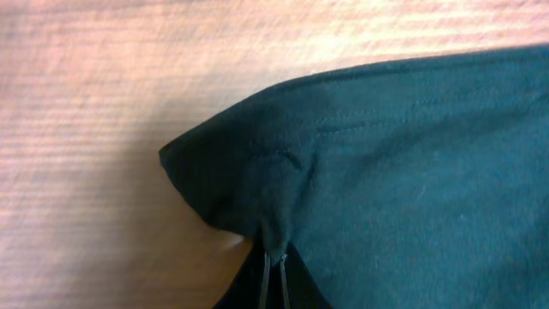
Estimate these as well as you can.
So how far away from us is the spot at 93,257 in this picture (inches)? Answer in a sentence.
The spot at 93,257 appears at a camera distance of 3.7 inches.
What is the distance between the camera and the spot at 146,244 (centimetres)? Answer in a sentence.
In camera coordinates, the spot at 146,244 has a depth of 9.7 centimetres.
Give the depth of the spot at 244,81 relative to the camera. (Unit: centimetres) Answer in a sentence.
The spot at 244,81 appears at a camera distance of 11.1 centimetres.
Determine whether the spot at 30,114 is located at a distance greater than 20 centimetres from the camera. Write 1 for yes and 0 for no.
0
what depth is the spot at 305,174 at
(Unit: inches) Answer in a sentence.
From the lens, the spot at 305,174 is about 4.2 inches away.
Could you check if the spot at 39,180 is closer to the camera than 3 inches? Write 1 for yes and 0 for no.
0
